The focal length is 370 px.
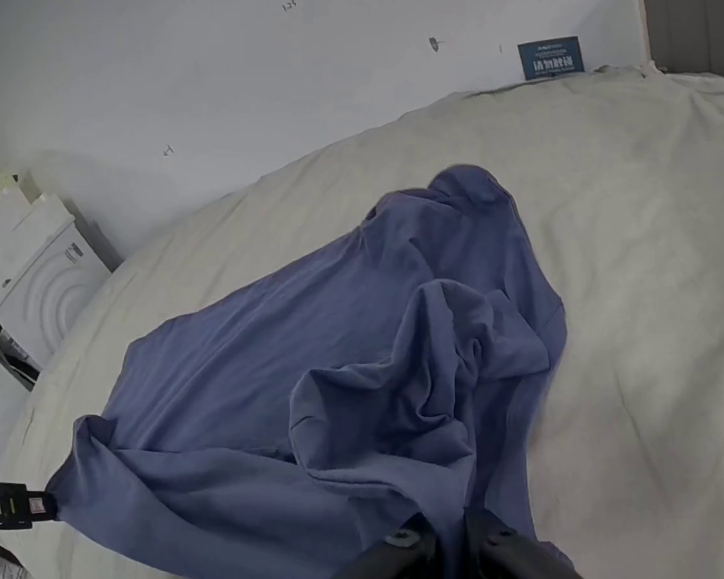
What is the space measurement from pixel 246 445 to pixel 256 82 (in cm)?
114.3

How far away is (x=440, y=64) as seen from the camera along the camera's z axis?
93.6 centimetres

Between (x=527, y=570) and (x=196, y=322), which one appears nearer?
(x=527, y=570)

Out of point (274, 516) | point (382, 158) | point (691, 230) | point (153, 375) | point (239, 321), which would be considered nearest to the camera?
point (274, 516)

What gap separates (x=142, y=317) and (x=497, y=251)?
2.182 ft

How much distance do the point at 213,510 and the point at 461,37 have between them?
114.4 centimetres

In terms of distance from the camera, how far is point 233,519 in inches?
8.25

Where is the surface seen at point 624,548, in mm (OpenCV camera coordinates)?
(117, 119, 108)

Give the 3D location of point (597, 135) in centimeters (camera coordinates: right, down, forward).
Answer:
(29.5, -22.4, 39.9)

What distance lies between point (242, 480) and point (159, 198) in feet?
4.852

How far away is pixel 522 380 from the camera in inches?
7.84

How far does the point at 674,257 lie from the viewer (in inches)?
8.30

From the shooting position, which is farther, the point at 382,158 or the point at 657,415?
the point at 382,158

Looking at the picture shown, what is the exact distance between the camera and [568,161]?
14.66 inches

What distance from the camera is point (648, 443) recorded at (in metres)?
0.137

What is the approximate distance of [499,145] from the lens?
483mm

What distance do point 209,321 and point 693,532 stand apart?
495mm

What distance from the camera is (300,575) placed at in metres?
0.173

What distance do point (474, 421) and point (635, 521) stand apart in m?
0.104

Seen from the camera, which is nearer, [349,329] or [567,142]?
[349,329]

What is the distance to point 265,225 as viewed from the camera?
2.134 ft

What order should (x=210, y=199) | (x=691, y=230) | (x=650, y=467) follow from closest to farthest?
(x=650, y=467), (x=691, y=230), (x=210, y=199)

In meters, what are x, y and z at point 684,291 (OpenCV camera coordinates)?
(0.221, -0.009, 0.187)
